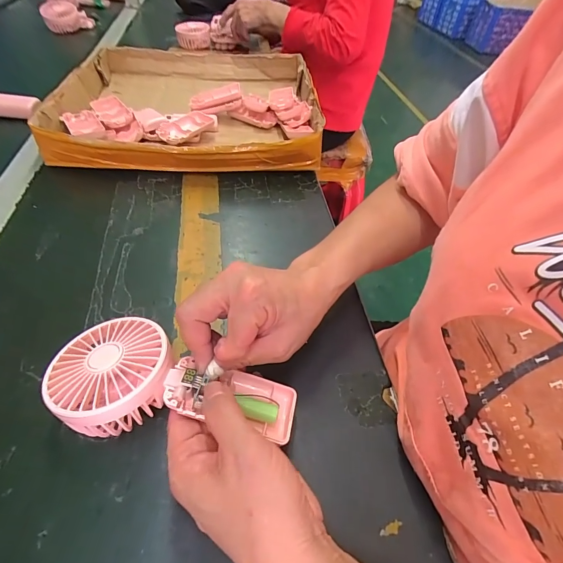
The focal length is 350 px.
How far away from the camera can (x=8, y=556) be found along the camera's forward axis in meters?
0.22

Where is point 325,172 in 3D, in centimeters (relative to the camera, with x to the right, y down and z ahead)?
(13.6, -33.6, 106.6)

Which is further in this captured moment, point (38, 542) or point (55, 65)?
point (55, 65)

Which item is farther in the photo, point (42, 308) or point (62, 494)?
point (42, 308)

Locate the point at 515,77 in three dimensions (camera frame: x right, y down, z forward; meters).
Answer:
(0.141, -0.123, 0.209)

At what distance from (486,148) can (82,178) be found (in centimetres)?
50.2

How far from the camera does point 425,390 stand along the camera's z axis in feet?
0.73

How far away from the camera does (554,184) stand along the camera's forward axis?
170 millimetres

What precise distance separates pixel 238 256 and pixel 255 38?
943 millimetres

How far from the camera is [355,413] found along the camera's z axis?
0.948 feet

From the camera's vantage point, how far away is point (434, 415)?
21.5 cm

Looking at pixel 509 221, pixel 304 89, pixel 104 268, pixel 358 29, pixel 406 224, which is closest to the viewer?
pixel 509 221

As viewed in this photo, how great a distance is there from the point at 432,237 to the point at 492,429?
21.5 cm

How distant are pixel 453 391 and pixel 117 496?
23.4 cm

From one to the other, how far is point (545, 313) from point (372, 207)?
0.636 feet

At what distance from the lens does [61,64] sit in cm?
99.7

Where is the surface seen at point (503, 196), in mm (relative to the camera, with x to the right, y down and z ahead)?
(120, -46, 188)

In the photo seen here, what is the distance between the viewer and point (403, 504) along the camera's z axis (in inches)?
9.74

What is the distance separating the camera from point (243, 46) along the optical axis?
986mm

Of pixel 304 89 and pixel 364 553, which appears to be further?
pixel 304 89

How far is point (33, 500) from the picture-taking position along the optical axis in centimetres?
23.8

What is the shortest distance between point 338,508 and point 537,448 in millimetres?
149

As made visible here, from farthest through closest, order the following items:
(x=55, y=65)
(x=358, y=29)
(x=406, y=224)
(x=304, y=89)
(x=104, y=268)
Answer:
(x=55, y=65)
(x=358, y=29)
(x=304, y=89)
(x=104, y=268)
(x=406, y=224)
